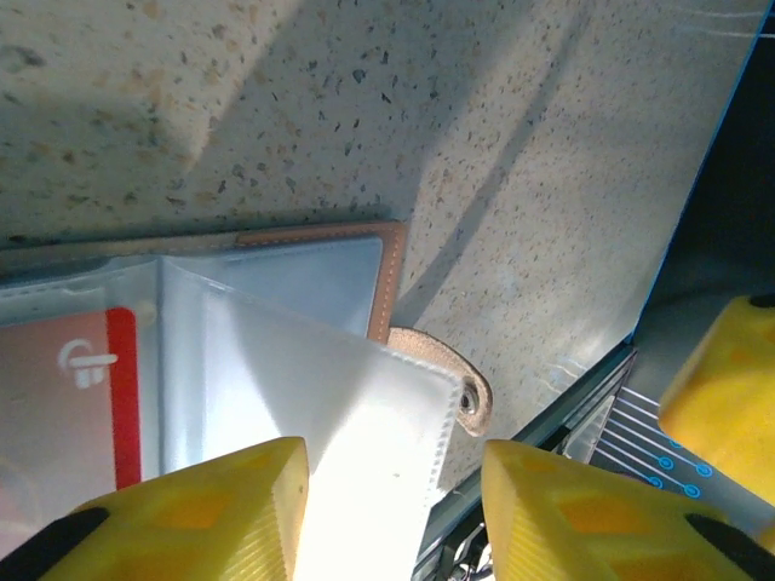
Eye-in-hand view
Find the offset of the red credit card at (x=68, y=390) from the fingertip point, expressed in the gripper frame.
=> left: 6 cm, up: 2 cm, back: 0 cm
